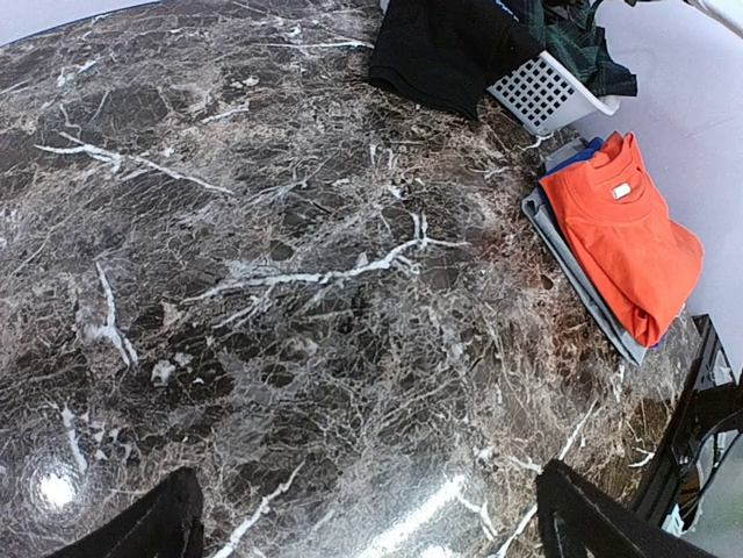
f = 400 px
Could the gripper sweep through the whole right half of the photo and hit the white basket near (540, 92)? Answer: yes
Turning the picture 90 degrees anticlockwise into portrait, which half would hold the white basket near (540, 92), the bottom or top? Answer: top
